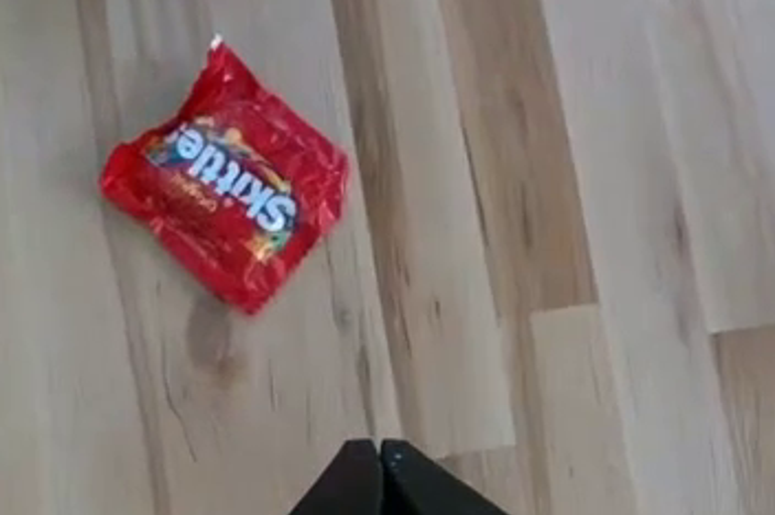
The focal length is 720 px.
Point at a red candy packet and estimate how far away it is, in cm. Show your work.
Pixel: (227, 179)
Endpoints: (168, 123), (308, 251)
Apparent size = sqrt((308 - 168)^2 + (251 - 123)^2) = 190 px
True size ≈ 6.9 cm
Distance = focal length * true size / apparent size = 720 * 6.9 / 190 = 26.1 cm
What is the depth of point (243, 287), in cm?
26.2
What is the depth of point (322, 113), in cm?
27.8
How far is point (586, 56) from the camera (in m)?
0.294
